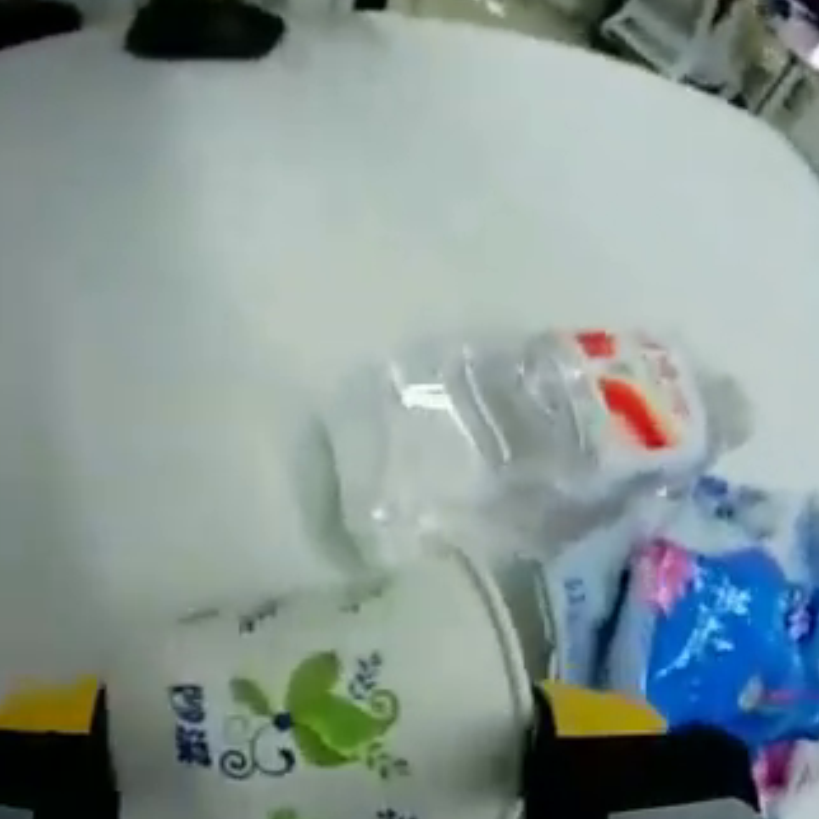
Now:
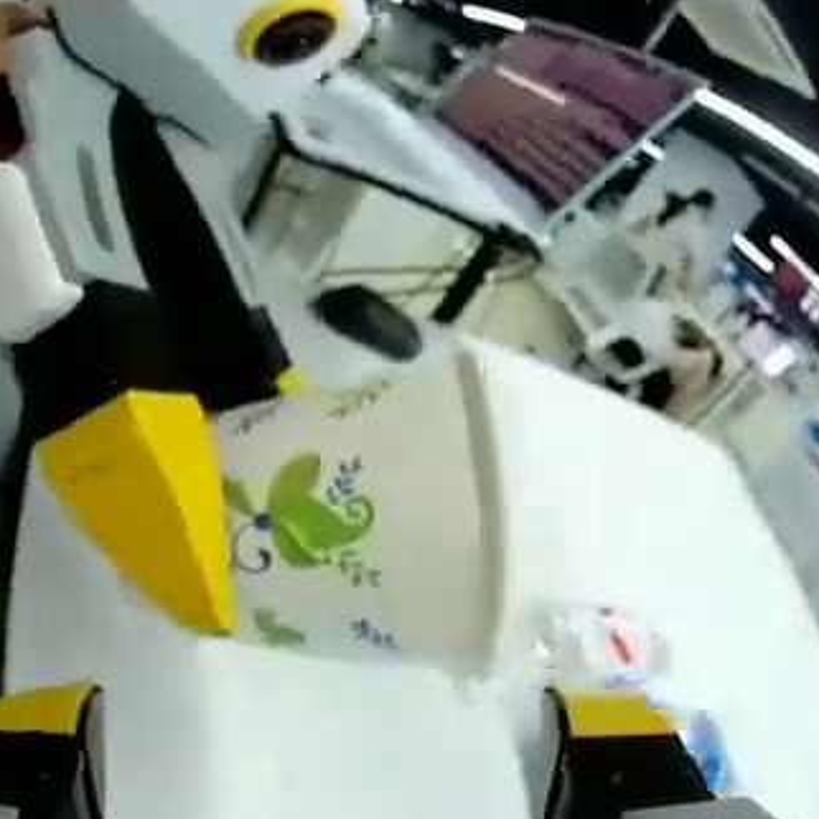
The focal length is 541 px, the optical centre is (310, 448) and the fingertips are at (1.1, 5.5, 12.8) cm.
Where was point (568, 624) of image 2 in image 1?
[539, 375]
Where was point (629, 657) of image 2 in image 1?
[657, 435]
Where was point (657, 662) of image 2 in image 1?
[722, 425]
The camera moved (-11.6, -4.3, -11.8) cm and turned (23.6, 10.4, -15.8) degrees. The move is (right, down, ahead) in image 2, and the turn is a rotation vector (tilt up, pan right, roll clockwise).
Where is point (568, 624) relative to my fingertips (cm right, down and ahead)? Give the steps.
Match in image 1: (539, 375)
Lens distortion: too large to triangulate
Estimated depth ≈ 27.3 cm
Right of the camera ≈ 14.8 cm
Down from the camera ≈ 10.1 cm
Offset = (right, down, depth) - fingertips = (14.8, 10.1, 27.3) - (1.1, 5.5, 12.8) = (13.7, 4.6, 14.5) cm
Between the fingers? no
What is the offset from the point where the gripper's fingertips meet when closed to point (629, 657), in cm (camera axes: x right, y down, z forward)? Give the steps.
Match in image 1: (657, 435)
Lens distortion: too large to triangulate
Estimated depth ≈ 25.7 cm
Right of the camera ≈ 18.5 cm
Down from the camera ≈ 12.2 cm
Offset = (right, down, depth) - fingertips = (18.5, 12.2, 25.7) - (1.1, 5.5, 12.8) = (17.4, 6.7, 12.9) cm
Between the fingers? no
